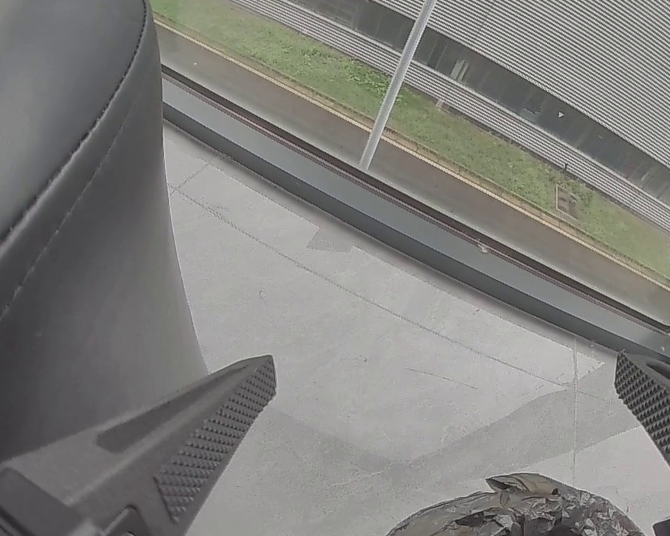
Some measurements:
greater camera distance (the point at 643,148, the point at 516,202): The point at 516,202.
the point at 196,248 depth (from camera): 22.3 inches.
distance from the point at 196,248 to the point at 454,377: 17.1 inches.
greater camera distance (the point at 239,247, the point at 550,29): The point at 239,247.
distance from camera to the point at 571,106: 15.6 inches.
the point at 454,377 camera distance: 20.9 inches.
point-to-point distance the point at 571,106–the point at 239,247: 21.6 inches.
